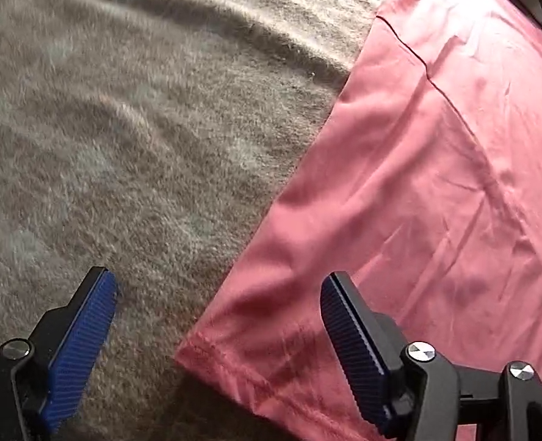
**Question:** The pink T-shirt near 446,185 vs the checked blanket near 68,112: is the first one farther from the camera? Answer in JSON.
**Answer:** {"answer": true}

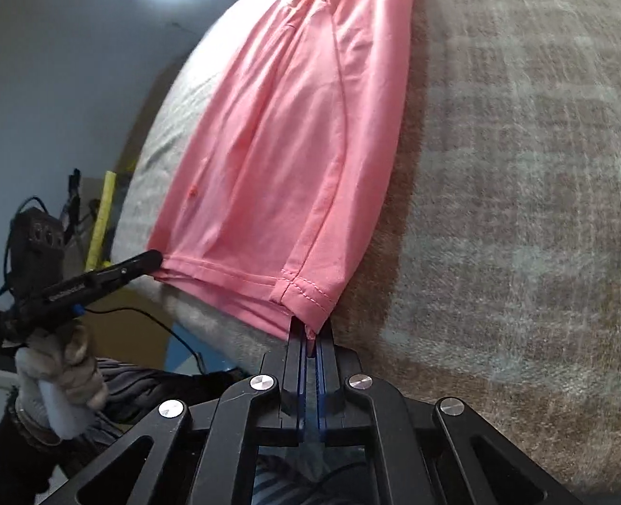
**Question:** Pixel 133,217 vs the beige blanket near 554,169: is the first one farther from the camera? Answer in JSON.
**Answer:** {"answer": true}

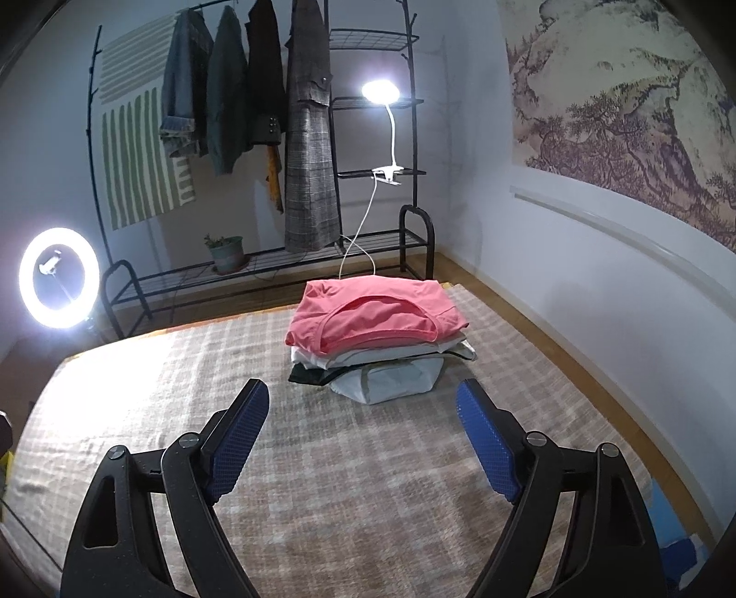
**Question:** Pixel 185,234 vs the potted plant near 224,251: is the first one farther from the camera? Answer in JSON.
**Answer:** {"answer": true}

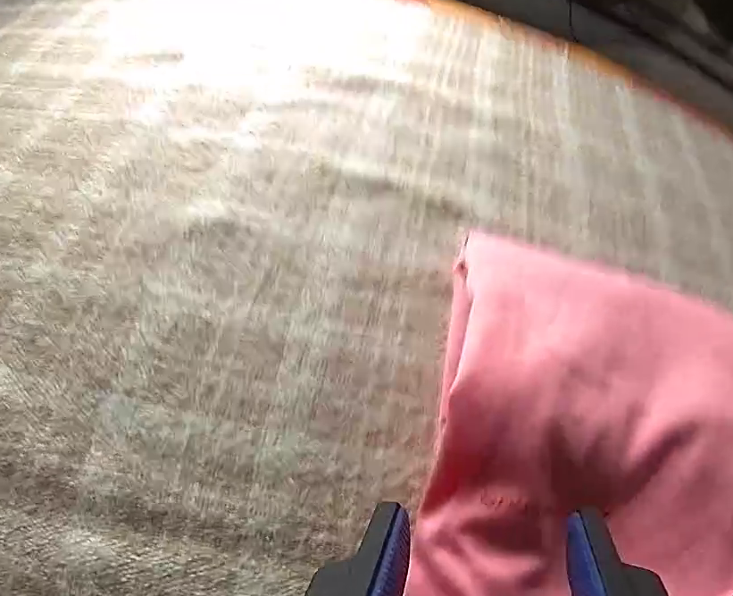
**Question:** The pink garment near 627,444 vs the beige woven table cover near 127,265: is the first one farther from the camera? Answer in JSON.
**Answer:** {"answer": false}

